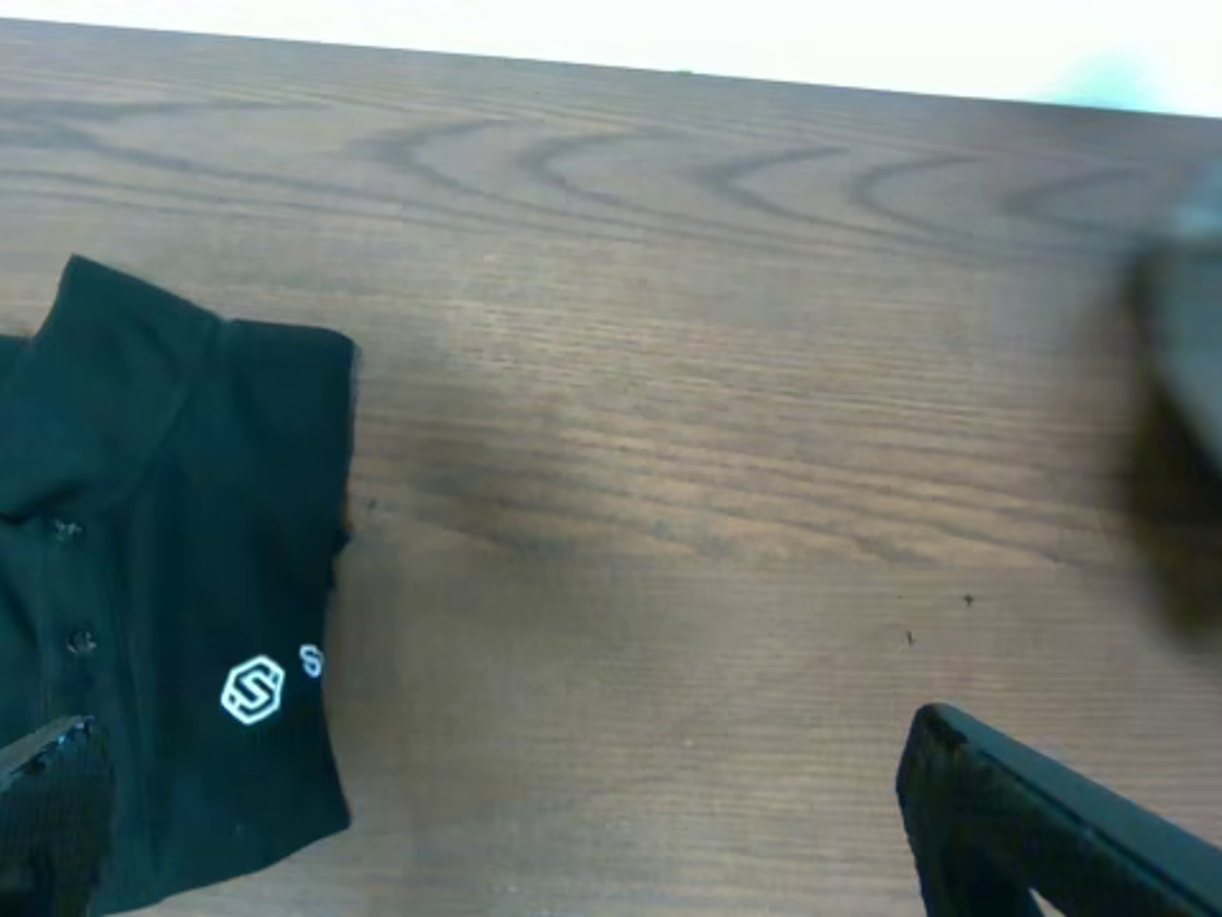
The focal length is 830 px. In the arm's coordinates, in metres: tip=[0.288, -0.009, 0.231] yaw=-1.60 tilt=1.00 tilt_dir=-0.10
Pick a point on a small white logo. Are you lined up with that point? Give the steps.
Small white logo: pixel (255, 678)
Going straight down, the gripper lands at: (412, 887)
Offset right in the image ≈ -0.060 m
Offset up in the image ≈ 0.063 m
Image right, in the arm's axes = (cos(yaw), sin(yaw)) = (cos(-1.60), sin(-1.60)) = (-0.029, -1.000)
Image up, in the arm's axes = (-sin(yaw), cos(yaw)) = (1.000, -0.029)
Move = offset right * image right + offset up * image up = -0.060 * (-0.029, -1.000) + 0.063 * (1.000, -0.029) = (0.065, 0.058) m
Target = tip + move = (0.288, -0.009) + (0.065, 0.058) = (0.353, 0.049) m
Length of the move = sqrt(0.065^2 + 0.058^2) = 0.087 m
Lined up (within 0.02 m)? 0.087 >= 0.02, so no
